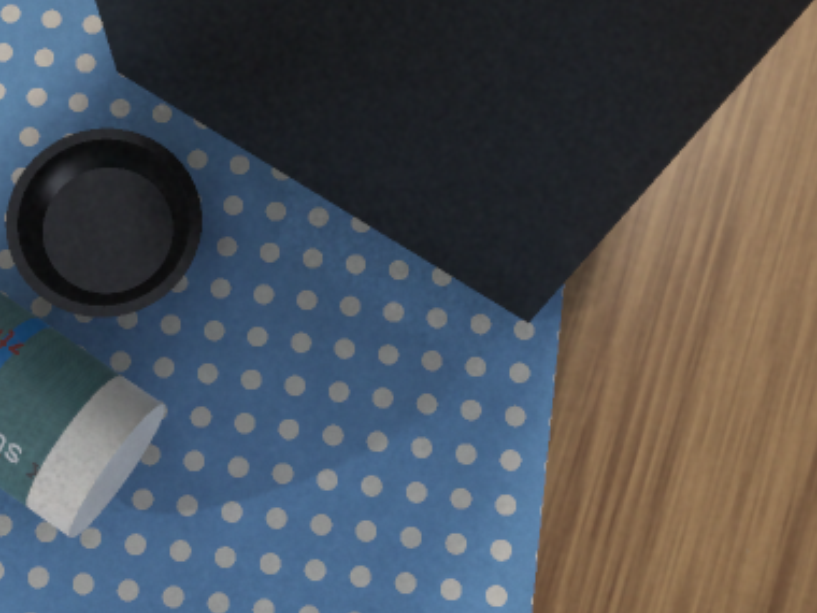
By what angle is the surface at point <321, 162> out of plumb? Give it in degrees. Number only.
0
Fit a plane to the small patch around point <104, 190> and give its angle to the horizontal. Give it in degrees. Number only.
0
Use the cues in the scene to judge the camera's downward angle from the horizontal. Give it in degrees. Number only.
76
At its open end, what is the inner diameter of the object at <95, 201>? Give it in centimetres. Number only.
5.4
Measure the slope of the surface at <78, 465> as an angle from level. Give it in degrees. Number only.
13
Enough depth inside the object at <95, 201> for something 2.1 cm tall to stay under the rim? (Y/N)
N
